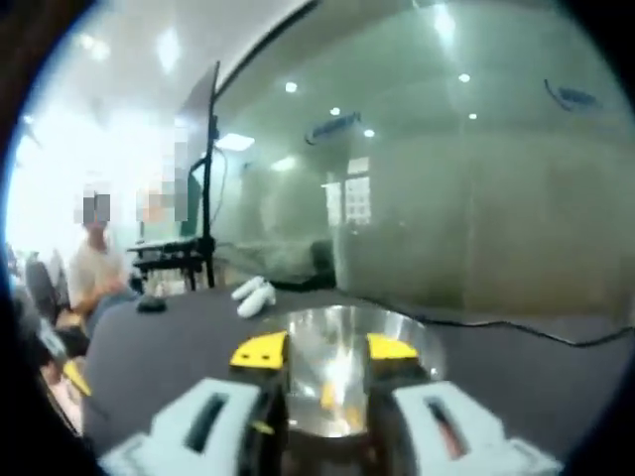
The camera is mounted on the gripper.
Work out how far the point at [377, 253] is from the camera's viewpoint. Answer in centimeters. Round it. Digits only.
58

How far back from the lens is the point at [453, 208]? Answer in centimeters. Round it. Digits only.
41

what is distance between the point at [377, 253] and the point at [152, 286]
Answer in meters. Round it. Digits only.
1.66

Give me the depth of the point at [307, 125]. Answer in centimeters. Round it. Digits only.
70

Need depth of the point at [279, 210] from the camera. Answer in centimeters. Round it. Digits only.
86

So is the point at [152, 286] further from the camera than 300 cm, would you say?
Nope.

